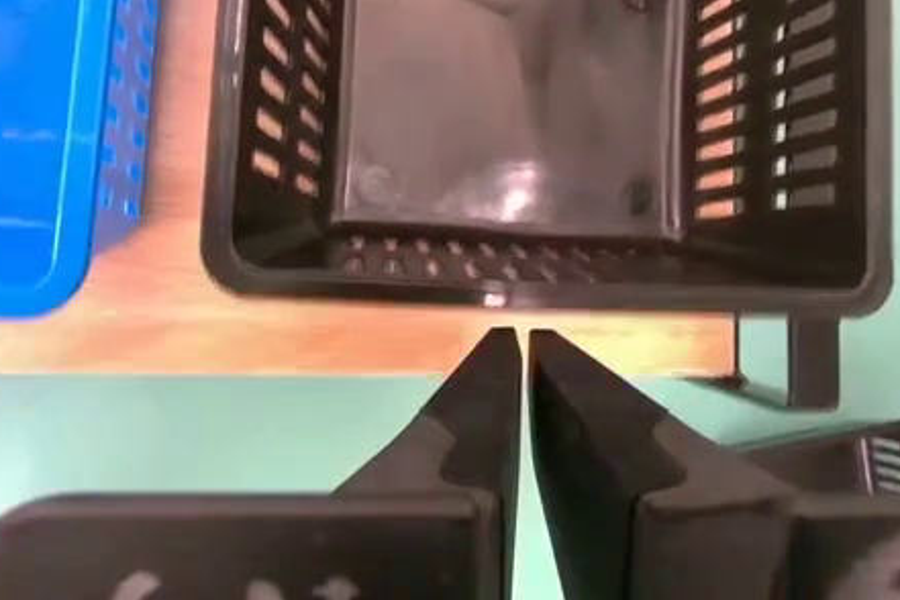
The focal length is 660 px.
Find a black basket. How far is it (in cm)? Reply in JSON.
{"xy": [552, 70], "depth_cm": 15.9}
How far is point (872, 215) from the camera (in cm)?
11.3
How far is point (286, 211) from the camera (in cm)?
12.4
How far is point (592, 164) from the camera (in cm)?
15.9
